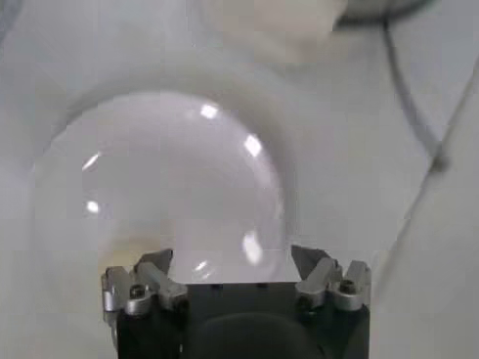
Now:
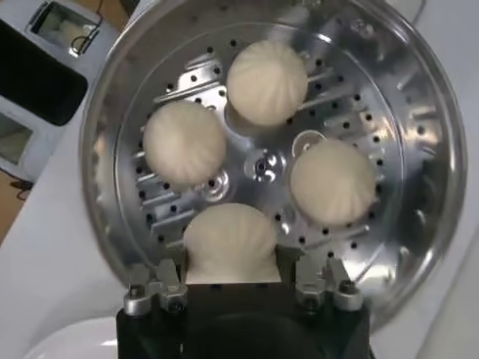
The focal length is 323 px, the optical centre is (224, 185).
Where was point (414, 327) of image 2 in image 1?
[426, 140]
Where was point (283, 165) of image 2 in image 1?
out of view
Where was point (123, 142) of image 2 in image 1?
out of view
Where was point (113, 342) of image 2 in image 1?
[147, 138]
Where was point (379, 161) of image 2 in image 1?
out of view
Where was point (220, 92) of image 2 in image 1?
out of view
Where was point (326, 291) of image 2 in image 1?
on the gripper
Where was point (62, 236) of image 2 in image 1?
[83, 24]
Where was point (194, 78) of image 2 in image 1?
out of view
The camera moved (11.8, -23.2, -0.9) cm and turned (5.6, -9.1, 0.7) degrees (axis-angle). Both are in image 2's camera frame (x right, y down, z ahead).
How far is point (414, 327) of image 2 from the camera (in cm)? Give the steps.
Match in image 1: (426, 140)
Lens distortion: small
Corrected for the turn = (426, 140) rotated by (-5.6, 9.1, -0.7) degrees = (503, 165)
Parallax in y = 165 - 327 = -162 px
Pixels from centre = 165 - 185 = -20 px
Depth = (focal length × move down - pixels from centre × move ahead) / parallax = (323 × (-23.2) - (-20) × (-0.9)) / (-162) = (-7493.6 - 18) / (-162) = -7511.6 / (-162) = 46.4 cm
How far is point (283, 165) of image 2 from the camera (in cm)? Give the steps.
Match in image 1: out of view, so can't triangulate
Depth by eye ≈ 31.7 cm
